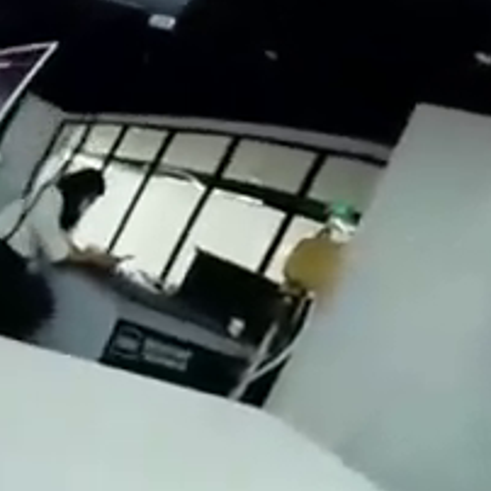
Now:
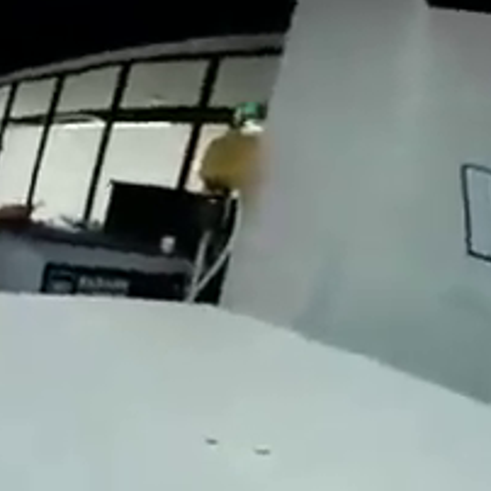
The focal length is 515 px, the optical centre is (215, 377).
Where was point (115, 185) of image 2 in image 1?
[199, 253]
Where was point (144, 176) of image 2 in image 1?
[229, 251]
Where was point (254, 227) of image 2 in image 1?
[320, 334]
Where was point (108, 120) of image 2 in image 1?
[207, 185]
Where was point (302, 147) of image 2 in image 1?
[384, 267]
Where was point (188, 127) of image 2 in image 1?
[281, 214]
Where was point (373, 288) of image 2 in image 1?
[417, 416]
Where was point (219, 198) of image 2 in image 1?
[295, 297]
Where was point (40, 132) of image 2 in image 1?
[139, 179]
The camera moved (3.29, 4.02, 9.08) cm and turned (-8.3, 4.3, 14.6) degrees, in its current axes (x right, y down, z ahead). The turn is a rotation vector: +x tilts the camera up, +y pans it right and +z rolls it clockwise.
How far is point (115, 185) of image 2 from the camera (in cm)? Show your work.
Same point in image 1: (199, 253)
Lens distortion: too large to triangulate
Depth ≈ 384.2 cm
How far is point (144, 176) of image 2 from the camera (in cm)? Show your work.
Same point in image 1: (229, 251)
Lens distortion: too large to triangulate
Depth ≈ 401.4 cm
